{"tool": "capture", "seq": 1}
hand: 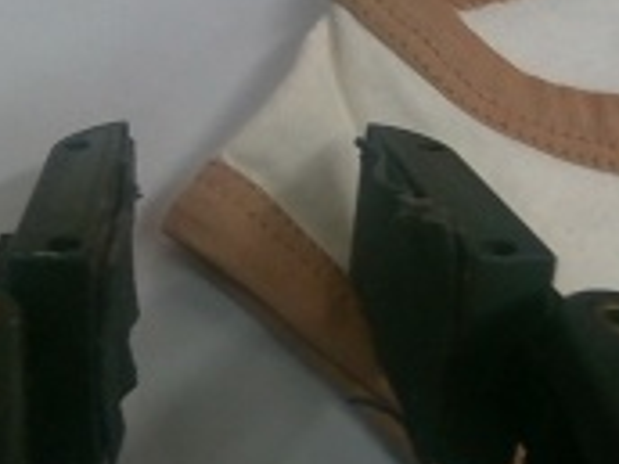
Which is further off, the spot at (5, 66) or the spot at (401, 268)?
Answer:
the spot at (5, 66)
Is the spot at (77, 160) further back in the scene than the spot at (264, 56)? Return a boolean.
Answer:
false
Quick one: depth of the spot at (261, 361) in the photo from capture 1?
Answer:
10.5 centimeters
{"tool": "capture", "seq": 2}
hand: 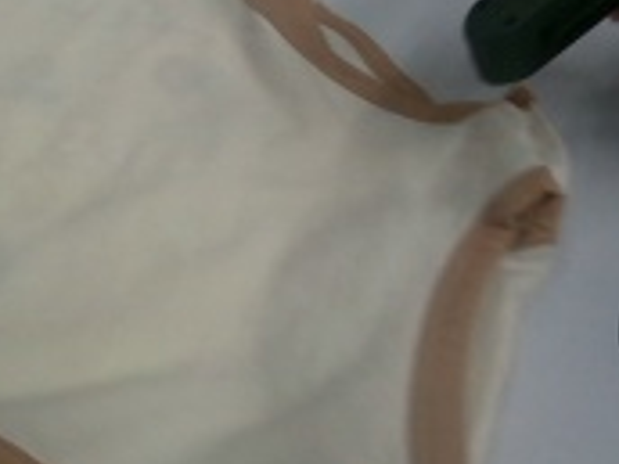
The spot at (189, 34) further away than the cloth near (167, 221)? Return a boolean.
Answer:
true
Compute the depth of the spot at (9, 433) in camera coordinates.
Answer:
17.7 centimeters
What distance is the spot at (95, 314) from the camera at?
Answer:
20.4 centimeters
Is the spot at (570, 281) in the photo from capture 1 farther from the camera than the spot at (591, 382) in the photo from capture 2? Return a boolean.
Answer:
false
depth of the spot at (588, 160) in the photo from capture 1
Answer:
12.2 centimeters
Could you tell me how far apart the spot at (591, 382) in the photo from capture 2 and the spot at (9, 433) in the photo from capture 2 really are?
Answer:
16.0 centimeters
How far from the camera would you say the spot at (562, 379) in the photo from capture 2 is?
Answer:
23.7 centimeters
